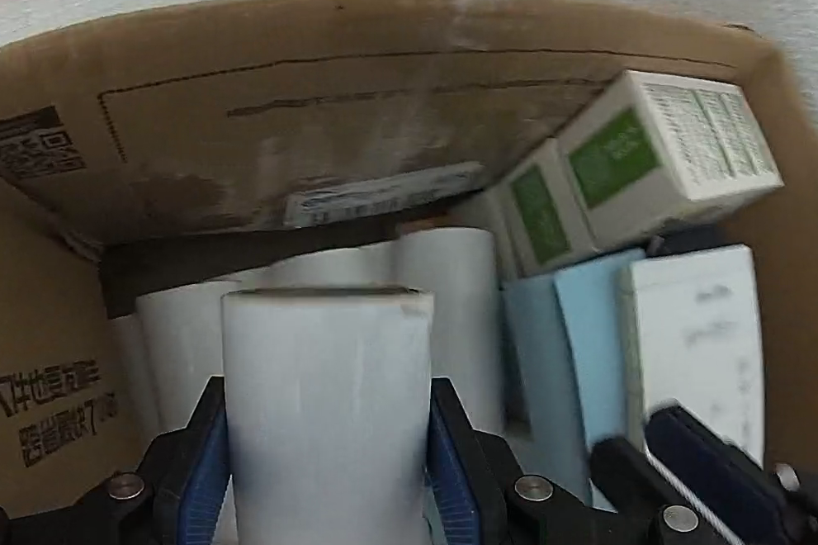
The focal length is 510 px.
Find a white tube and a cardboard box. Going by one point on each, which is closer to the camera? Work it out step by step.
White tube: pixel (368, 265), depth ~ 20.7 cm
Cardboard box: pixel (38, 153), depth ~ 9.6 cm
Depths: 9.6 < 20.7
Closer: cardboard box
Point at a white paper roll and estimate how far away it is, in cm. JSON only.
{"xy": [130, 336], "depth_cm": 17.5}
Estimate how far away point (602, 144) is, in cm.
14.8
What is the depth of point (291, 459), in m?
0.09
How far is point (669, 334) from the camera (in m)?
0.14
